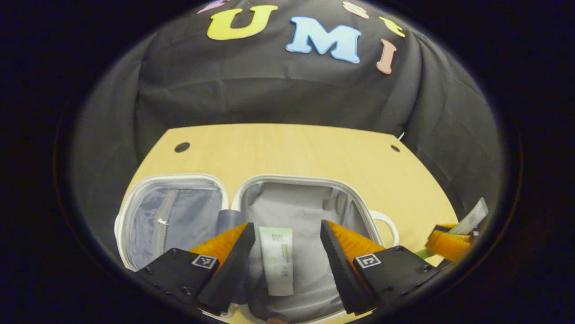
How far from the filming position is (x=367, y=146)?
1.931 feet

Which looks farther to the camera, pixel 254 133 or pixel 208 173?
pixel 254 133

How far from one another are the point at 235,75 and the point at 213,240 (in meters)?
0.758

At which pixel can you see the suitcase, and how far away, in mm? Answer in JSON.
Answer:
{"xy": [251, 197], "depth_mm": 264}

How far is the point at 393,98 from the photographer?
695mm

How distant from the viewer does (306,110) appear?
738 mm

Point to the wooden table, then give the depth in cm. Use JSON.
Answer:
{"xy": [314, 152], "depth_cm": 48.0}

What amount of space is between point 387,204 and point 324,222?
33.3 centimetres

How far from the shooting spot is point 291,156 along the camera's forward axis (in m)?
0.445

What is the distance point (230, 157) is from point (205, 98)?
19.55 inches

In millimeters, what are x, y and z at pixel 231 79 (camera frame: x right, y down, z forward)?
(-283, -478, 559)

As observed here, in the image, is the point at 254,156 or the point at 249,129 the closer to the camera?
the point at 254,156

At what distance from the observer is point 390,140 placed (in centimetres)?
70.8

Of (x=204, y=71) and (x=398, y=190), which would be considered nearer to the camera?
(x=398, y=190)

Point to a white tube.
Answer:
[277, 260]

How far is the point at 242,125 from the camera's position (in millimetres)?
561

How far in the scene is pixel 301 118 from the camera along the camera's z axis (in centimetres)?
76.8

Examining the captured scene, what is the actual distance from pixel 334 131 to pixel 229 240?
662mm

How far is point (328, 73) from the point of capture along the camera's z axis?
596 millimetres

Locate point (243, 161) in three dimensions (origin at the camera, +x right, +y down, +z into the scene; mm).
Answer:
(-126, -6, 396)
